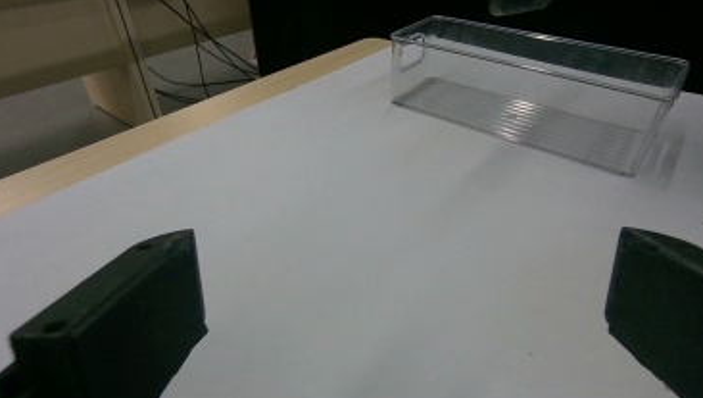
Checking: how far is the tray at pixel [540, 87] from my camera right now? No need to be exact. 373mm, roughly.
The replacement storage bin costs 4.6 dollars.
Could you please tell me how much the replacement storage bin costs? 4.6 dollars
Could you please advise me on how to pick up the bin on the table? Please grip it gently by its walls, without squeezing too hard, so it doesn't crack.
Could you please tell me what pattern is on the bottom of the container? Parallel ridges or lines
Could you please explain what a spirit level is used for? A spirit level is used to check whether a surface is perfectly horizontal or vertical.
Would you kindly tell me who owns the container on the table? Sorry, the photo can't show that.
